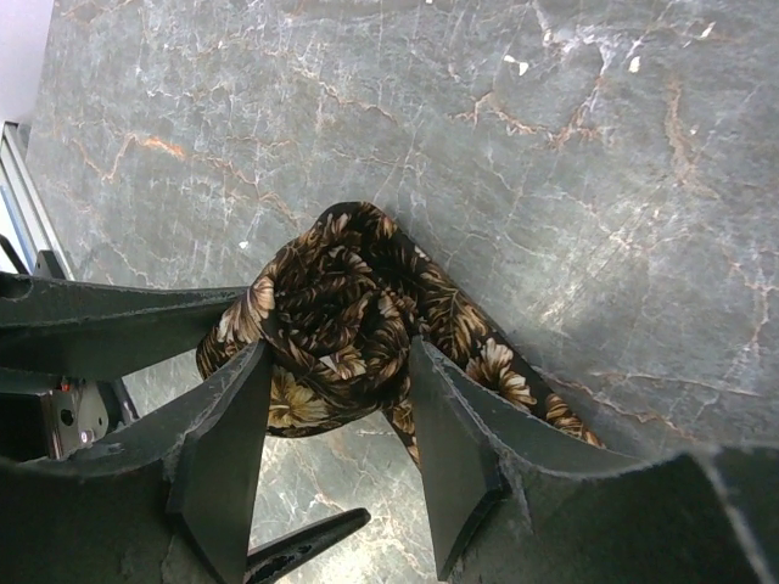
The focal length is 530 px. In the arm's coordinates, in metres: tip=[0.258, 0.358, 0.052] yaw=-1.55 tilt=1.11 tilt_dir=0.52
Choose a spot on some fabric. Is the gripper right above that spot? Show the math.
Fabric: at (352, 292)
Going straight down, the gripper lands at: (339, 352)
Error right in the picture ~ -0.006 m (as if seen from straight overhead; perspective puts the point's pixel right of the landing spot)
Error up in the picture ~ 0.018 m
Picture right, in the arm's axes = (cos(yaw), sin(yaw)) = (cos(-1.55), sin(-1.55)) = (0.021, -1.000)
Picture up, in the arm's axes = (-sin(yaw), cos(yaw)) = (1.000, 0.021)
Move = error right * picture right + error up * picture up = -0.006 * (0.021, -1.000) + 0.018 * (1.000, 0.021) = (0.018, 0.006) m
Target = tip + move = (0.258, 0.358) + (0.018, 0.006) = (0.276, 0.364) m
Distance to move = sqrt(0.018**2 + 0.006**2) = 0.019 m
Lined up (within 0.02 m)? 0.019 < 0.02, so yes
